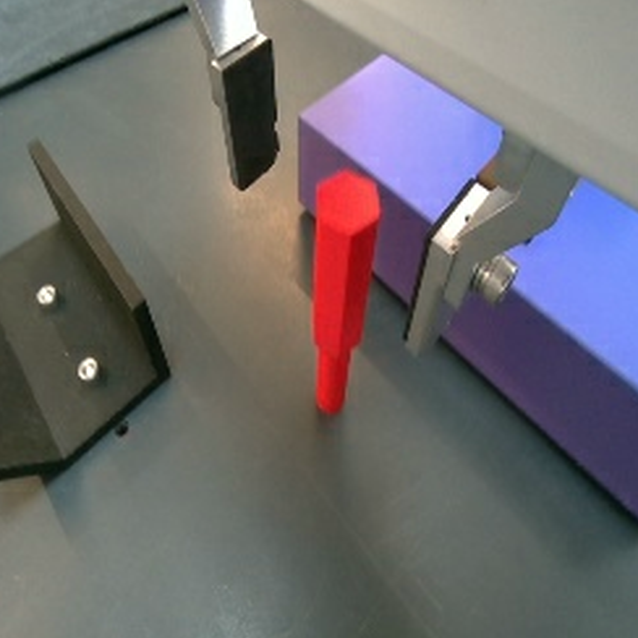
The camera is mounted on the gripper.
From where the picture was taken, the surface at (223, 469) is about 19.3 cm away.
From the surface at (286, 320) to the surface at (626, 231) it is 17.5 cm.
The camera's distance to the surface at (202, 571) comes out to 17.2 cm.
From the viewpoint of this photo, the surface at (286, 320) is 23.5 cm away.
Between the surface at (600, 393) and the surface at (626, 231), the one that lies farther from the camera is the surface at (626, 231).
In this photo, of the surface at (341, 113) and the surface at (234, 419), the one closer to the camera is the surface at (234, 419).
Measured point to point, the surface at (341, 113) and the surface at (223, 469) are 16.1 cm apart.
